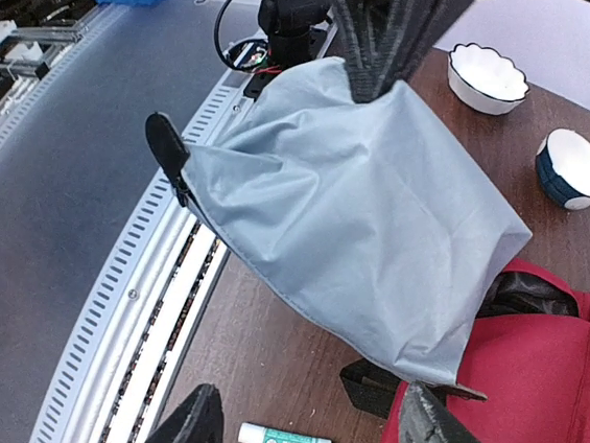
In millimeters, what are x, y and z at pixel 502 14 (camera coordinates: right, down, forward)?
(365, -363, 474)

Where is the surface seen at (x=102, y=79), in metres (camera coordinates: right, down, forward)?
(-0.327, -0.237, 0.508)

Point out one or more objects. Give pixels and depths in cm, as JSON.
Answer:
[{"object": "blue bowl", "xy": [572, 167], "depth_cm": 39.7}]

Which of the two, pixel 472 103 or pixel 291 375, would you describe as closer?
pixel 291 375

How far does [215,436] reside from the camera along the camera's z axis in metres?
0.090

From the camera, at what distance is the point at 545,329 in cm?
25.0

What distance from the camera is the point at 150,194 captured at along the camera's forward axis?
0.404 m

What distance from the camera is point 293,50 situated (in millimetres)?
465

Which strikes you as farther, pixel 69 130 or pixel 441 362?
pixel 69 130

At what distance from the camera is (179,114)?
1.520 feet

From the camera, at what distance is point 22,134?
0.461 m

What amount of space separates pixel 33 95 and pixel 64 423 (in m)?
0.553

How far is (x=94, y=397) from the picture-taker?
0.972 ft

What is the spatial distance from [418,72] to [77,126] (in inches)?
21.27

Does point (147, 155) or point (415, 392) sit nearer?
point (415, 392)

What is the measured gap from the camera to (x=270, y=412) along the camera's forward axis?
11.80 inches

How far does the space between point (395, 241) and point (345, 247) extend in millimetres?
21

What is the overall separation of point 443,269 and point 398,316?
0.095 feet
